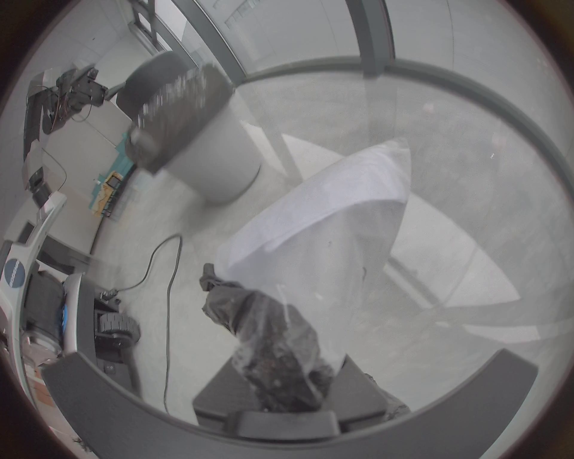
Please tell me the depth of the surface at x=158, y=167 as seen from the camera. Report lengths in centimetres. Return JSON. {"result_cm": 21.7}
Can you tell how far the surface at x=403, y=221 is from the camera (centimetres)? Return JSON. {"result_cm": 19.9}
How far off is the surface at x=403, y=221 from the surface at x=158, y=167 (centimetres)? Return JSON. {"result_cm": 41.5}
